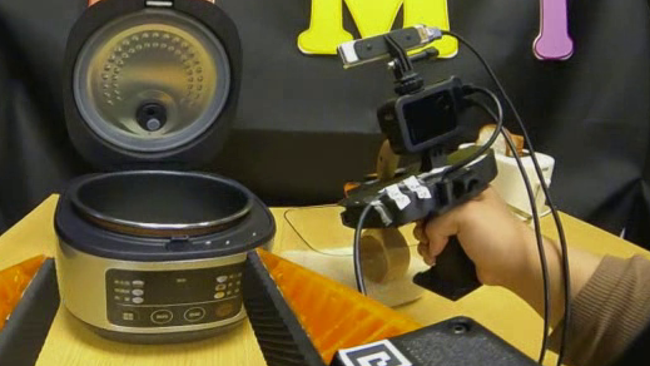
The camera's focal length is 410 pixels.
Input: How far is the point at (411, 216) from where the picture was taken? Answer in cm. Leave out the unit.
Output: 30.4
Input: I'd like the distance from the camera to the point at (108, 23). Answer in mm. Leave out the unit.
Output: 341
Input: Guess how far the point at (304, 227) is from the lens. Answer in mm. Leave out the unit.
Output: 713
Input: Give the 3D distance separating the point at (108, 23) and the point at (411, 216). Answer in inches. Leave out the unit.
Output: 14.5
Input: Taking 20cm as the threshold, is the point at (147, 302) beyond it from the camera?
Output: Yes.
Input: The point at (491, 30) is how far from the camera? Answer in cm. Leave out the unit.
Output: 73.9
